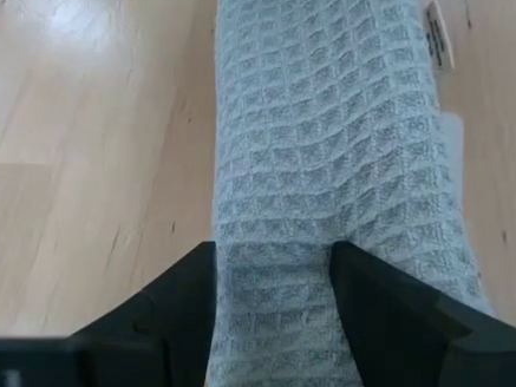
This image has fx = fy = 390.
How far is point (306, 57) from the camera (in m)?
0.130
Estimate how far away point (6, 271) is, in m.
0.148
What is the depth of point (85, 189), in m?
0.151
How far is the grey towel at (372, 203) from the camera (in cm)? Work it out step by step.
Physical size ≈ 6.7 cm
Opposite edges: (215, 203), (458, 203)
Size in pixels = 458 - 215 = 243 px
Distance = focal length * physical size / size in pixels = 390 * 6.7 / 243 = 10.8 cm
